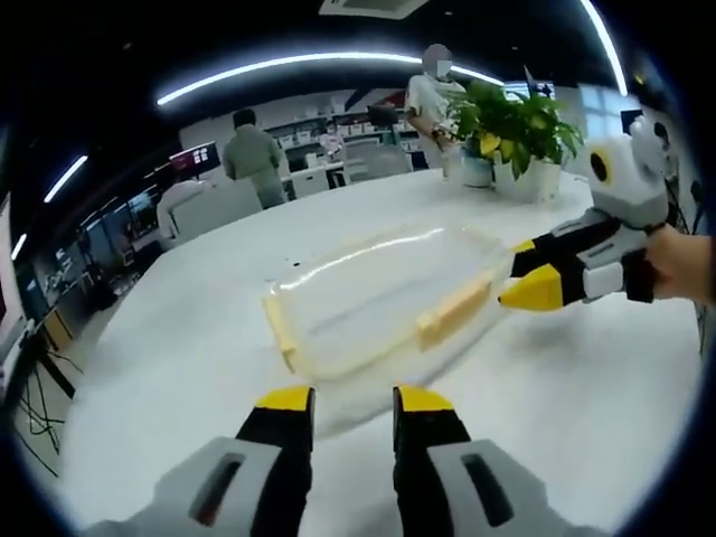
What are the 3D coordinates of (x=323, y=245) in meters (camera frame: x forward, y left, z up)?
(0.412, 0.055, 0.056)

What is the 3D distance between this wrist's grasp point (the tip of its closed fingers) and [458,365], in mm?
91

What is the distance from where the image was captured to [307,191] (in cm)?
266.1

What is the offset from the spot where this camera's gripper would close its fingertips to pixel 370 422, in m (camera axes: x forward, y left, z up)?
(0.012, -0.013, -0.046)

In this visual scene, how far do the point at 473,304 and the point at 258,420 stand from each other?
0.449 feet

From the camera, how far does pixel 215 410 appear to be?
6.07 inches

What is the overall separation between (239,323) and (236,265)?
19.9cm

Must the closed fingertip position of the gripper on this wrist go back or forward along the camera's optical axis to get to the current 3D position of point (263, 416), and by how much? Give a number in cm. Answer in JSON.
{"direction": "back", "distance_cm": 4.9}

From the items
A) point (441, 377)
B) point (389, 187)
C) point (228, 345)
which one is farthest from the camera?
point (389, 187)

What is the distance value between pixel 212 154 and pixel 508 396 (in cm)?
334.7

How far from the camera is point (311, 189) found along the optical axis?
2.677 m

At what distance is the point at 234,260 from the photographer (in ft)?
1.476

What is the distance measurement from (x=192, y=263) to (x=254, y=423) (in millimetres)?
588

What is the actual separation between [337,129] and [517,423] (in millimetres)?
5740

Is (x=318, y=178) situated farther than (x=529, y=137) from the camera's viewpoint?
Yes

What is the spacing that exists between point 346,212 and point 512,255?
1.500 ft

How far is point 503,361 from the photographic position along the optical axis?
0.492 ft

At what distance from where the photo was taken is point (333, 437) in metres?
0.130

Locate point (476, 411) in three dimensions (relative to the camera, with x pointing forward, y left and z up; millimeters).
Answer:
(124, -81, -89)

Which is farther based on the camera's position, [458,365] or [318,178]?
[318,178]

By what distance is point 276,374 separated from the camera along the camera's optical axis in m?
0.185

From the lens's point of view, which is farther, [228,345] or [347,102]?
[347,102]

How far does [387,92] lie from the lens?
4.549m

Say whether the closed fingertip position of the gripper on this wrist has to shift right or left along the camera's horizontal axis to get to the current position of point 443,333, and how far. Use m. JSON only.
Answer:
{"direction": "right", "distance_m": 0.056}

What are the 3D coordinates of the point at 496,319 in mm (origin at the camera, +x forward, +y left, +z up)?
(189, -131, -39)

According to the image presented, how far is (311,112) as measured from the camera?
4286mm

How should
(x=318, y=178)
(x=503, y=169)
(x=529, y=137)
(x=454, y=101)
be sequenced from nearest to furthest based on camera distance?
(x=529, y=137)
(x=454, y=101)
(x=503, y=169)
(x=318, y=178)
